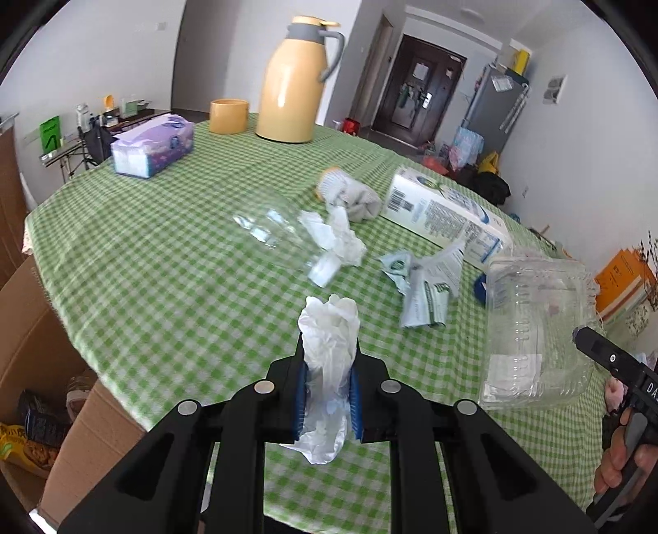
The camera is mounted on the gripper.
The spot at (446, 367) is it farther from camera than the spot at (386, 102)?
(1) Yes
(2) No
(2)
Say how far the spot at (462, 141) is from the spot at (446, 367).
(1) 4592 mm
(2) 2704 mm
(2)
I want the one farther from the camera, the spot at (181, 355) or the spot at (255, 295).
(1) the spot at (181, 355)
(2) the spot at (255, 295)
(2)
Is the spot at (462, 141) less than 1000 mm out from the lens?
(1) Yes
(2) No
(2)
Is the spot at (256, 240) in excess of 380 mm from the lens?
(1) Yes
(2) No
(2)
